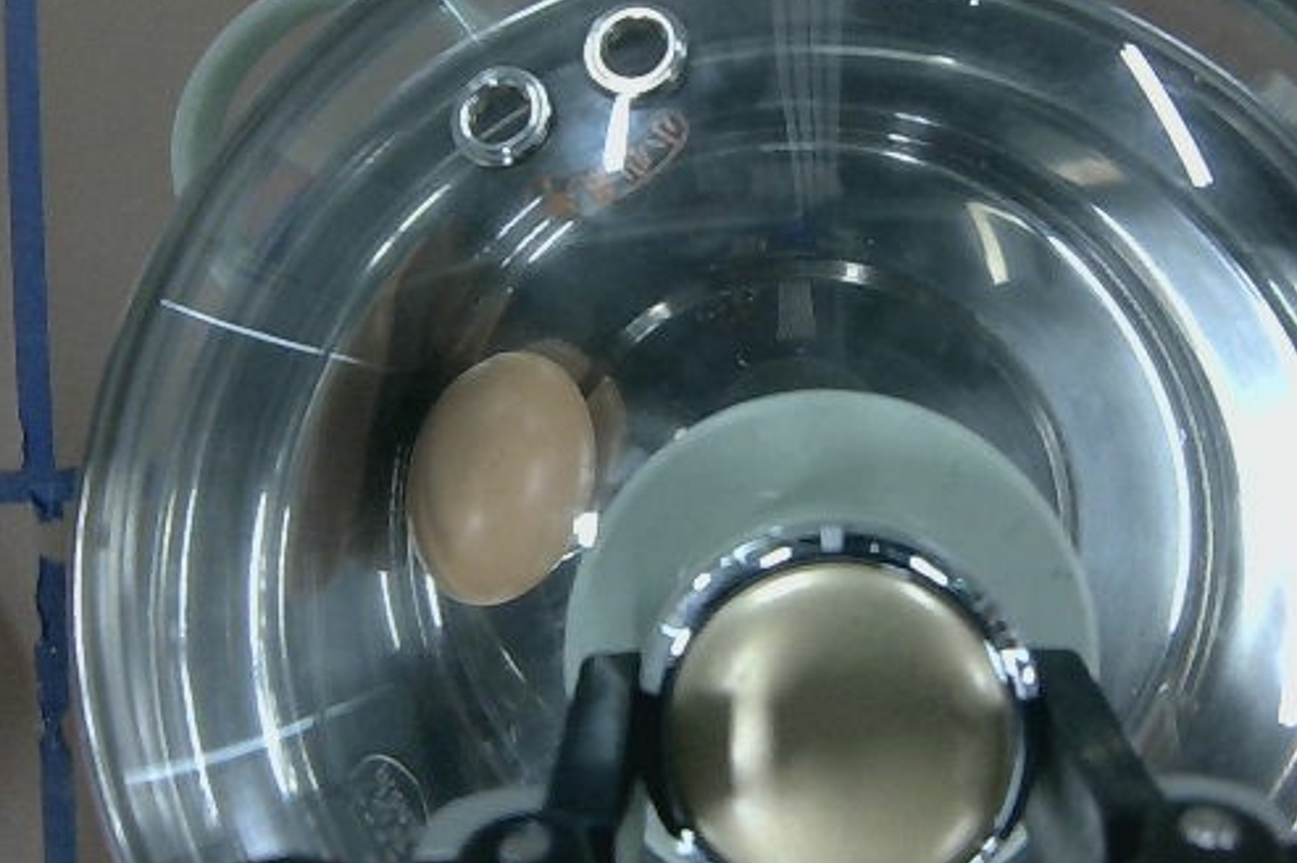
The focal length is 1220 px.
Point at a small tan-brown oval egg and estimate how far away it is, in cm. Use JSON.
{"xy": [506, 448], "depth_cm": 27.0}
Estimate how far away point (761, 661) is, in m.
0.136
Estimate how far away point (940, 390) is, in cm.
30.7
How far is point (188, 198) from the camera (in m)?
0.208
